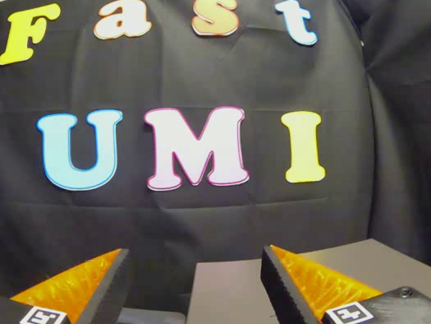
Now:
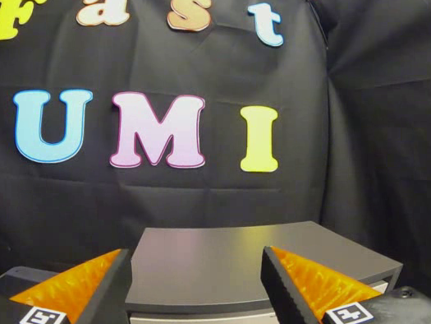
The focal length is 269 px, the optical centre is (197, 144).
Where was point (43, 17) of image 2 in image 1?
[58, 34]
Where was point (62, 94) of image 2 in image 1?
[89, 116]
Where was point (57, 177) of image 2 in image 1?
[93, 204]
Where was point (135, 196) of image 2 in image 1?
[177, 219]
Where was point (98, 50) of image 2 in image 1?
[122, 65]
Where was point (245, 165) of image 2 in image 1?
[290, 176]
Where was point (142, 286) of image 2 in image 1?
out of view
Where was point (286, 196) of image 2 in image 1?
[335, 205]
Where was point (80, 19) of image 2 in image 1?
[98, 32]
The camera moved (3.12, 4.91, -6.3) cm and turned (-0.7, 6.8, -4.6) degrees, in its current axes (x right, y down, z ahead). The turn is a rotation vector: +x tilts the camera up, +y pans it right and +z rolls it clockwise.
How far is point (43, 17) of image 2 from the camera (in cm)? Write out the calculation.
In image 1: (58, 34)
Lens distortion: too large to triangulate
Estimated depth ≈ 84.9 cm
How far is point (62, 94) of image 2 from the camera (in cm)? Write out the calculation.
In image 1: (89, 116)
Lens distortion: too large to triangulate
Estimated depth ≈ 84.8 cm
